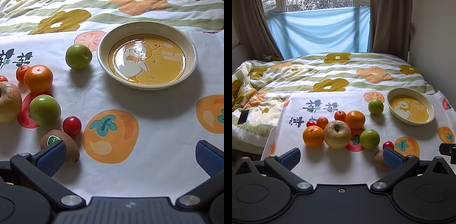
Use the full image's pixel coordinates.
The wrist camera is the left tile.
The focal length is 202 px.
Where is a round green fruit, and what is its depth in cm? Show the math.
Location: (78, 57)
Opposite edges: (71, 68), (84, 45)
Apparent size = √((84 − 71)² + (68 − 45)²) = 26 px
Physical size ≈ 5.2 cm
Depth = focal length × physical size ÷ apparent size = 202 × 5.2 ÷ 26 = 40.4 cm
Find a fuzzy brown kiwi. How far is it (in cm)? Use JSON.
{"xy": [71, 146], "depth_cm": 28.0}
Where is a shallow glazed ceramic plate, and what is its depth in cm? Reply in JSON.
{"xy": [191, 55], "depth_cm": 39.4}
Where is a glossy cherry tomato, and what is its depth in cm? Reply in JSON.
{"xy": [71, 126], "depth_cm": 30.7}
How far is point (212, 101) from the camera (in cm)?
35.8
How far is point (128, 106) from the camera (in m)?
0.355
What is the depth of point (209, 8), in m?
0.854
